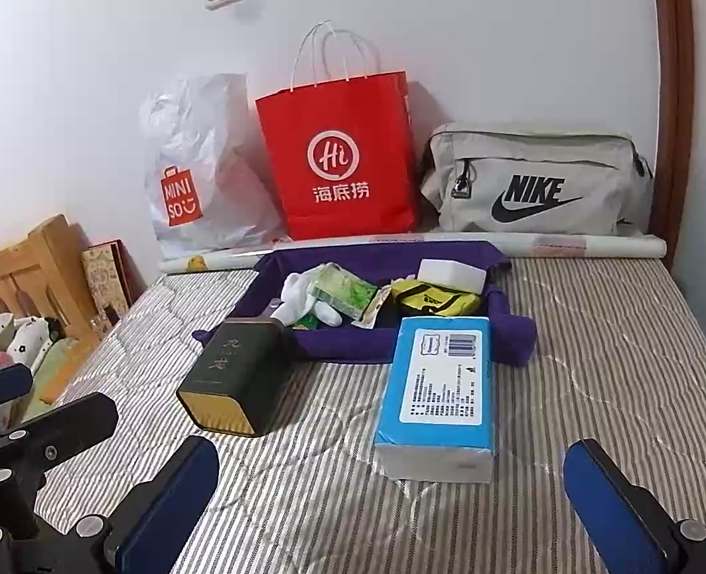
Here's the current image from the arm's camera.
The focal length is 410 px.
How far from the point at (282, 397) is the point at (535, 496)?
[A] 0.28 metres
[B] 0.11 metres
[C] 0.07 metres
[D] 0.18 metres
[A] 0.28 metres
What's the spatial distance between the point at (247, 495) and the point at (592, 187)?
[A] 0.39 metres
[B] 0.25 metres
[C] 0.16 metres
[D] 0.61 metres
[D] 0.61 metres
Given 0.13 metres, is the point at (302, 517) nearer the camera than that?
[A] Yes
[B] No
[B] No
How far away does the point at (592, 187) sit from the point where this was shot?
[A] 0.53 metres
[B] 0.76 metres
[A] 0.53 metres
